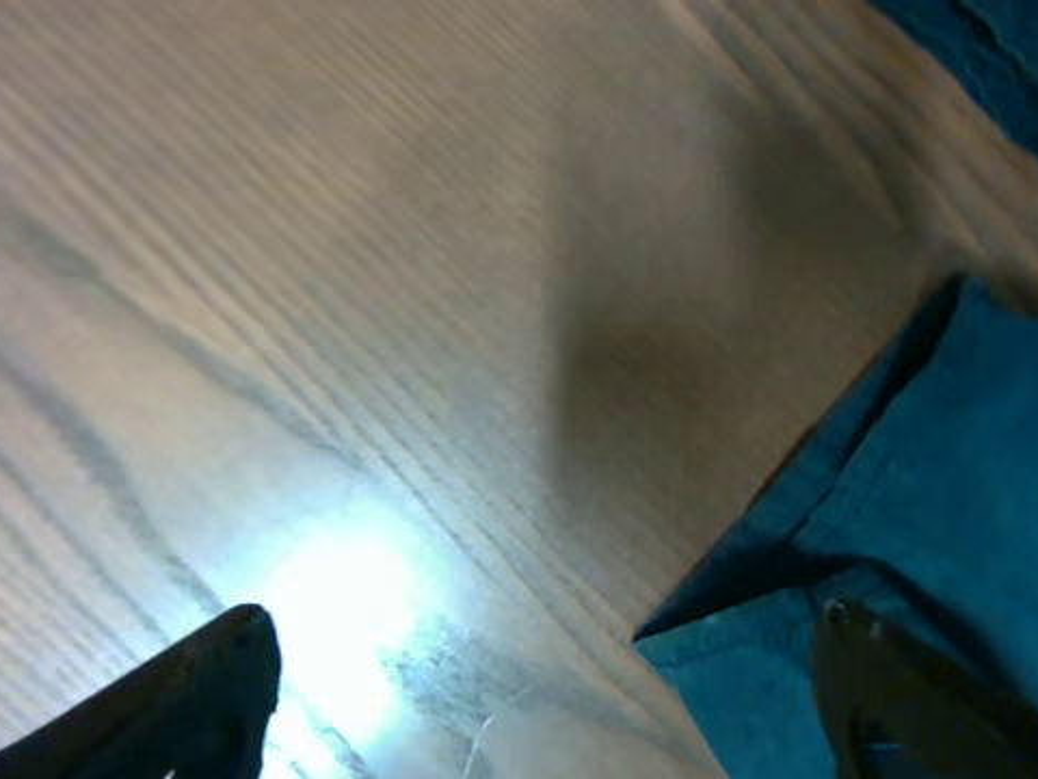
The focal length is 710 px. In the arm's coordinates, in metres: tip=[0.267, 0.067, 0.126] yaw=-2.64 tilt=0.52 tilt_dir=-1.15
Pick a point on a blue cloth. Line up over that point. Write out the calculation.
Blue cloth: pixel (1000, 498)
Spot straight below the gripper: (522, 518)
Error right in the image ≈ 0.162 m
Error up in the image ≈ 0.008 m
Image right, in the arm's axes = (cos(yaw), sin(yaw)) = (cos(-2.64), sin(-2.64)) = (-0.877, -0.481)
Image up, in the arm's axes = (-sin(yaw), cos(yaw)) = (0.481, -0.877)
Move = error right × image right + error up × image up = 0.162 × (-0.877, -0.481) + 0.008 × (0.481, -0.877) = (-0.138, -0.085) m
New position = tip + move = (0.267, 0.067) + (-0.138, -0.085) = (0.129, -0.018) m
Distance to move = √((-0.138)² + (-0.085)²) = 0.162 m
Already lined up (within 0.02 m)? 0.162 ≥ 0.02, so no
